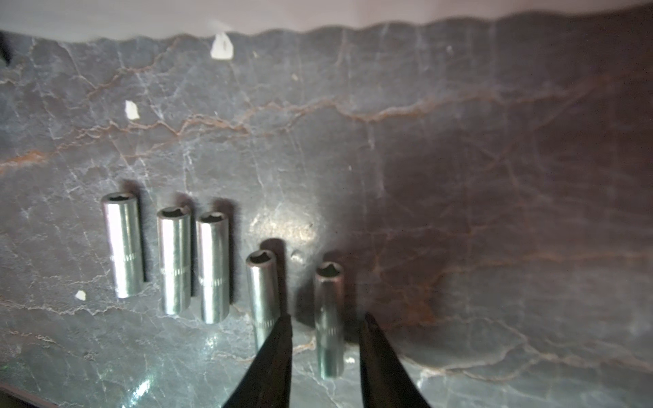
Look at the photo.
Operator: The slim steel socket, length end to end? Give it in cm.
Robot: 4.7 centimeters.
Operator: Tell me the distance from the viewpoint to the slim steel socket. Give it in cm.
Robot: 8.6 centimeters.
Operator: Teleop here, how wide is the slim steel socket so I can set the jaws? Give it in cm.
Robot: 1.1 centimeters.
